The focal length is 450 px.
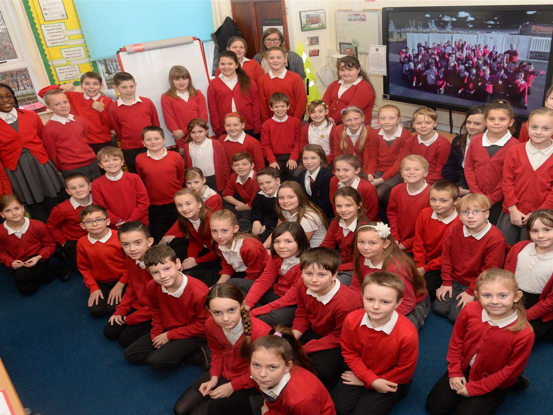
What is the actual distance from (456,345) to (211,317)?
1.22 metres

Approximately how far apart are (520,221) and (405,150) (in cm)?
113

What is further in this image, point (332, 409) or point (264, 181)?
point (264, 181)

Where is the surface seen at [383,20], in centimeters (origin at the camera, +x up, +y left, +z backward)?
(186, -106, -443)

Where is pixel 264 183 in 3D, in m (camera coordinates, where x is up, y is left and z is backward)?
(0.18, 0.09, -3.40)

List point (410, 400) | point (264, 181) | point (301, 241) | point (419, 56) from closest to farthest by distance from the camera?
point (410, 400) → point (301, 241) → point (264, 181) → point (419, 56)

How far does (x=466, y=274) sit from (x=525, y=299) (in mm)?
347

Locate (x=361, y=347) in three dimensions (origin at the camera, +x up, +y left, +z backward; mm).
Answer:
(-670, -409, -2144)

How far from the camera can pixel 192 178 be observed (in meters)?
3.48

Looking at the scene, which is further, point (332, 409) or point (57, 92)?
point (57, 92)

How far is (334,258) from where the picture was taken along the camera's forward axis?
226cm

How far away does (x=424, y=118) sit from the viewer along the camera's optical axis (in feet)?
11.2

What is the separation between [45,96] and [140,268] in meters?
1.89

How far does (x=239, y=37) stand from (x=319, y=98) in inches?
48.9

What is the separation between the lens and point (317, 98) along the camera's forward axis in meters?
5.57

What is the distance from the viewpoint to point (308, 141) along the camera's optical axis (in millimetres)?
4128

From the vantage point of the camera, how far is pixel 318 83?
5652 mm

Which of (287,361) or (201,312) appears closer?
(287,361)

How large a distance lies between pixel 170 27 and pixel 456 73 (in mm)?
3353

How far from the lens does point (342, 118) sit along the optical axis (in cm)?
382

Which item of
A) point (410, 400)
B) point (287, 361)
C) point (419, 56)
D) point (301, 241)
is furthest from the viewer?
point (419, 56)

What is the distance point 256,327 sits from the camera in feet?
7.28

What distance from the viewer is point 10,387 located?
6.21ft
